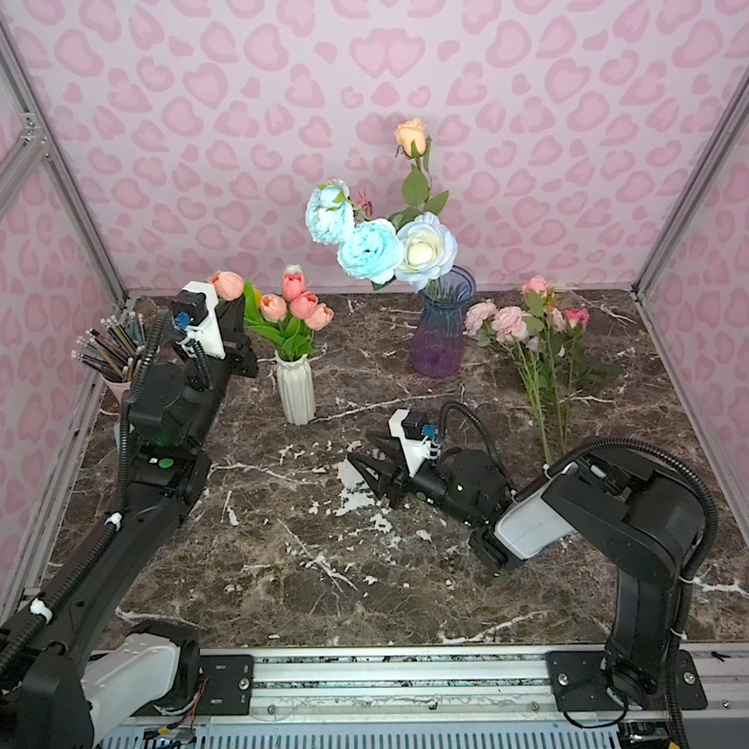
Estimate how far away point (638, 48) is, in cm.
88.4
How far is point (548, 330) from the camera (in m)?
1.059
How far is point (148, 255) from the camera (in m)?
1.201
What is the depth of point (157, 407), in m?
0.551
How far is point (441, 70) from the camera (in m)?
0.912
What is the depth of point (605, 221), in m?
1.142
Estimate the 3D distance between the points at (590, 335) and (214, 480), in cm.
80.4
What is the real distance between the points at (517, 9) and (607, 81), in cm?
20.5
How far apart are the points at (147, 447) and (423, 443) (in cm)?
35.6
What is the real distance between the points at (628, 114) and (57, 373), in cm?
114.7
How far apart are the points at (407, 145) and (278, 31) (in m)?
0.273
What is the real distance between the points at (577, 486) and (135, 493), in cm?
44.2
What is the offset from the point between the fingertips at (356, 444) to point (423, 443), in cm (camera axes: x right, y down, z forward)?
9.1, -1.9, -9.3
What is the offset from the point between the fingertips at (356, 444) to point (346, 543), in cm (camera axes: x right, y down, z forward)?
-1.5, 16.3, 3.1
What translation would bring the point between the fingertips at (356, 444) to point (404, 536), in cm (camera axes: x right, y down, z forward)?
7.8, 15.5, 3.7
